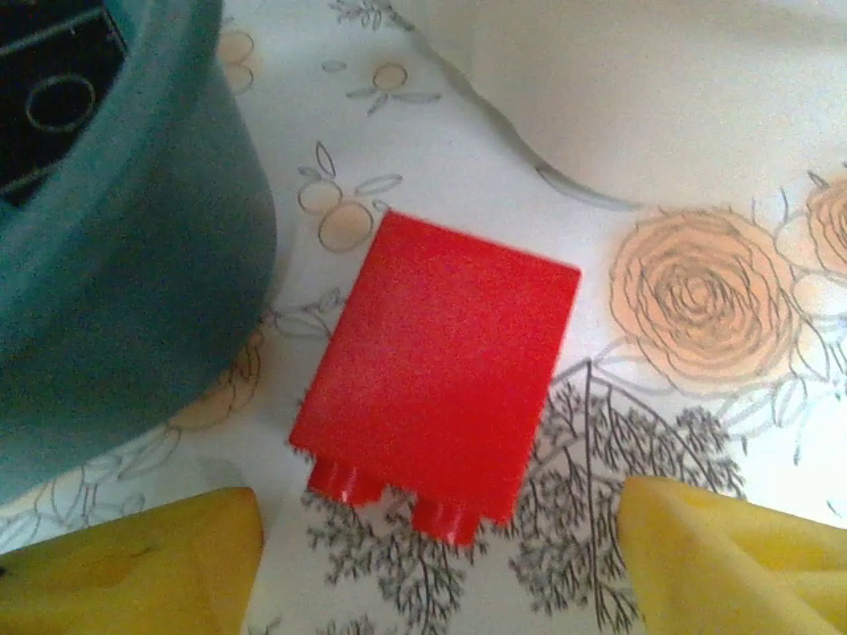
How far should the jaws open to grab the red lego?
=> Just about 0.031 m.
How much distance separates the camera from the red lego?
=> 0.072 m.
